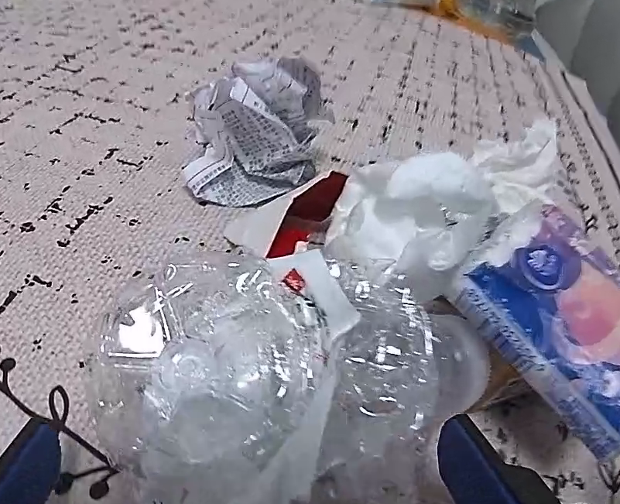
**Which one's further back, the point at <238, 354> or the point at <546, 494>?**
the point at <238, 354>

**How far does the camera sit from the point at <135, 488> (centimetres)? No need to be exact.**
11 centimetres

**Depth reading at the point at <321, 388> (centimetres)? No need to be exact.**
10 centimetres

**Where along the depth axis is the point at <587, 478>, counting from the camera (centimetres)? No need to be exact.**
14 centimetres

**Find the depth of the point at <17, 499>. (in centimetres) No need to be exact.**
7 centimetres

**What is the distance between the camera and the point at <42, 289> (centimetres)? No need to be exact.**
15 centimetres

